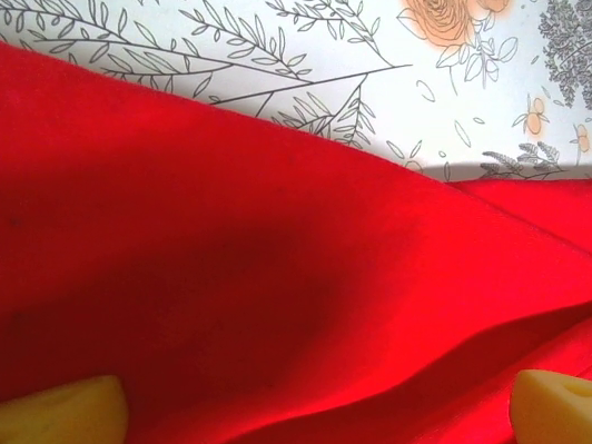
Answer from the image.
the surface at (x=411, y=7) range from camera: 17 cm
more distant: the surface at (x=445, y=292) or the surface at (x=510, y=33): The surface at (x=510, y=33)
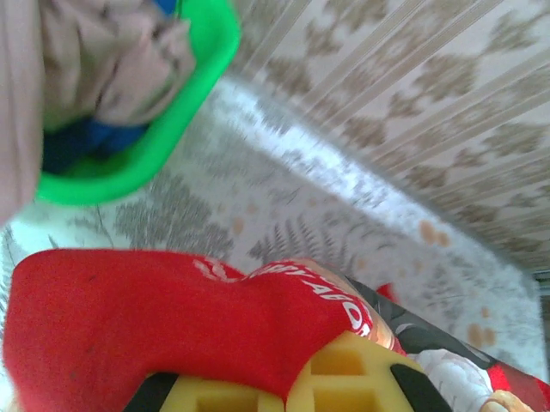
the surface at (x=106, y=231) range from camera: 30 cm
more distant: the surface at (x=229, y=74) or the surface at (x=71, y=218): The surface at (x=229, y=74)
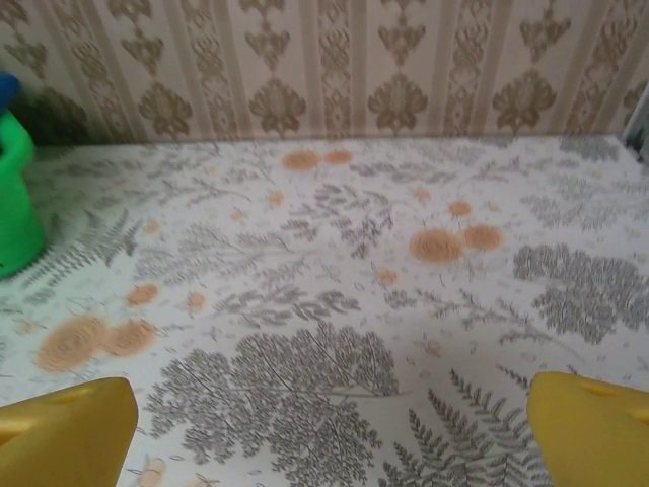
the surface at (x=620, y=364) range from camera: 24 cm
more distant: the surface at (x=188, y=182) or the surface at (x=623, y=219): The surface at (x=188, y=182)
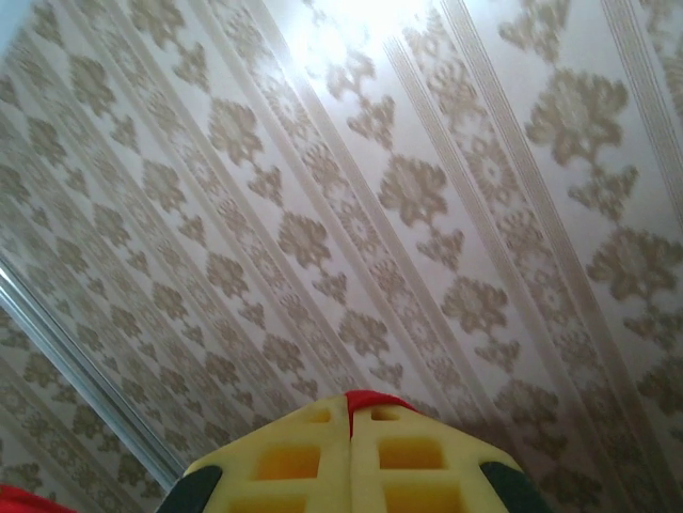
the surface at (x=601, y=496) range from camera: 48 cm
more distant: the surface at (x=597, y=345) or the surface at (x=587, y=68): The surface at (x=597, y=345)
